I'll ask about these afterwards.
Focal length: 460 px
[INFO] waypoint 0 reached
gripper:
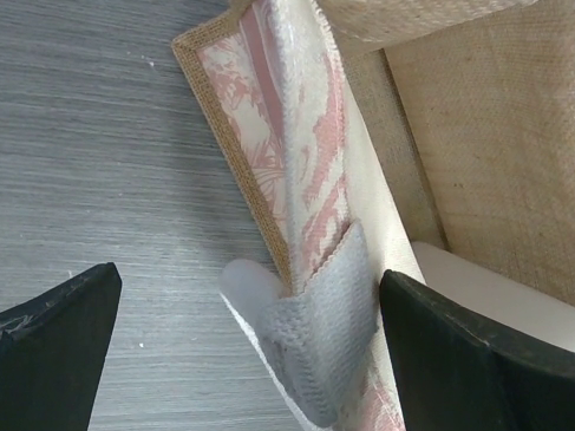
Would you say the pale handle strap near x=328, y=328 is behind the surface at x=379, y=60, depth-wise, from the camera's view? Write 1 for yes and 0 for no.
0
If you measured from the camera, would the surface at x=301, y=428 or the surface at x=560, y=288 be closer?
the surface at x=560, y=288
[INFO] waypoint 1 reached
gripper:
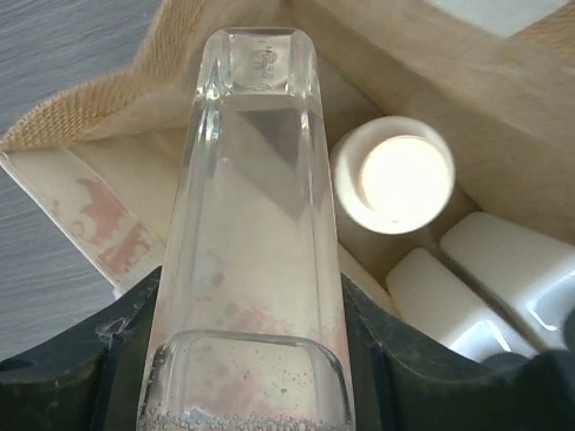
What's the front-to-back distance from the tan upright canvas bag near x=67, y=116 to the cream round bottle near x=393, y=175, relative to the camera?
about 8.0 cm
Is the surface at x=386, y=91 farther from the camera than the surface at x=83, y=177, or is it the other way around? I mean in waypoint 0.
the surface at x=386, y=91
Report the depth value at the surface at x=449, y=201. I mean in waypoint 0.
about 31.4 cm
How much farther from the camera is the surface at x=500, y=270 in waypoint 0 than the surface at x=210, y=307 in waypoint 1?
18.1 cm
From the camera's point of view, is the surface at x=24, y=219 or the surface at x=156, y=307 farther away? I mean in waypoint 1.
the surface at x=24, y=219
